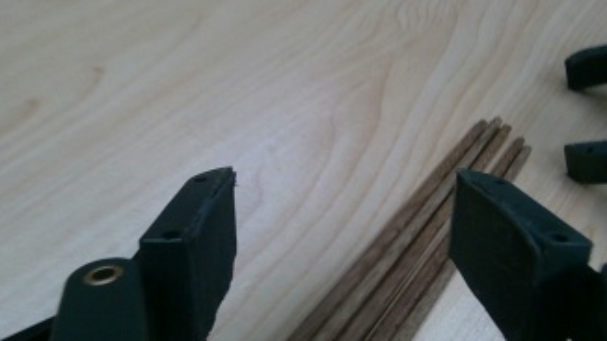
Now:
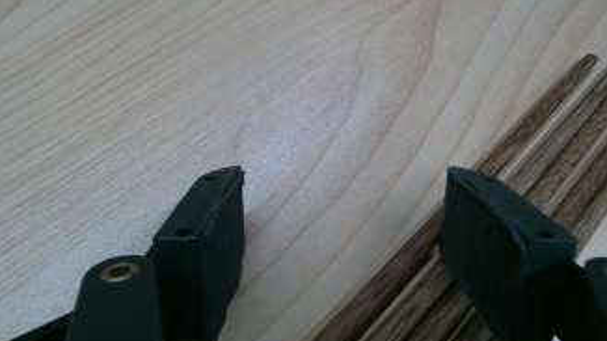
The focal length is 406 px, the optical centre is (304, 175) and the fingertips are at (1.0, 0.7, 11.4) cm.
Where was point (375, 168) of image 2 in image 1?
[349, 191]
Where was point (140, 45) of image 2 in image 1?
[185, 113]
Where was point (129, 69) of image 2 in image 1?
[179, 129]
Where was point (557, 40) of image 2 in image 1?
[459, 108]
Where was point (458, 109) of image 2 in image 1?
[399, 153]
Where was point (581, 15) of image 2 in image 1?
[474, 92]
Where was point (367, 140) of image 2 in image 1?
[342, 174]
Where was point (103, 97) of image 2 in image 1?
[165, 148]
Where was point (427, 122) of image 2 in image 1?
[379, 162]
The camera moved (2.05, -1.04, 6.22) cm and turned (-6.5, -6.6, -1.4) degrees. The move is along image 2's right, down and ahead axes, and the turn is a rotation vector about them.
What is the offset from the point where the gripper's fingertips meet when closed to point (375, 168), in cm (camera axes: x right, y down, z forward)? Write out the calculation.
Match in image 1: (349, 191)
Lens distortion: small
Corrected for the turn = (349, 191) rotated by (6.5, 6.6, 1.4) degrees = (397, 146)
Shift in x = 397 - 375 = 22 px
Pixels from centre = 397 - 304 = 93 px
Depth = (focal length * move right - pixels from centre * move ahead) / shift = (406 * 2.05 - 93 * 6.22) / 22 = (832.3 - 578.46) / 22 = 253.84 / 22 = 11.5 cm
Right of the camera = (x - centre x) * depth / focal length = (375 - 304) * 11.5 / 406 = 2.0 cm
Down from the camera = (y - centre y) * depth / focal length = (168 - 175) * 11.5 / 406 = -0.2 cm
Offset = (right, down, depth) - fingertips = (2.0, -0.2, 11.5) - (1.0, 0.7, 11.4) = (1.0, -0.9, 0.1) cm
If I closed now, would that point be between the fingertips? yes
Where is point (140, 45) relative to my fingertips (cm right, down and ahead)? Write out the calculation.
Match in image 1: (185, 113)
Lens distortion: small
Corrected for the turn = (185, 113) rotated by (6.5, 6.6, 1.4) degrees = (234, 65)
Shift in x = 234 - 140 = 94 px
Pixels from centre = 234 - 304 = -70 px
Depth = (focal length * move right - pixels from centre * move ahead) / shift = (406 * 2.05 - (-70) * 6.22) / 94 = (832.3 - (-435.4)) / 94 = 1267.7 / 94 = 13.5 cm
Right of the camera = (x - centre x) * depth / focal length = (140 - 304) * 13.5 / 406 = -5.5 cm
Down from the camera = (y - centre y) * depth / focal length = (45 - 175) * 13.5 / 406 = -4.3 cm
Offset = (right, down, depth) - fingertips = (-5.5, -4.3, 13.5) - (1.0, 0.7, 11.4) = (-6.5, -5.0, 2.1) cm
If I closed now, would that point be between the fingertips? no
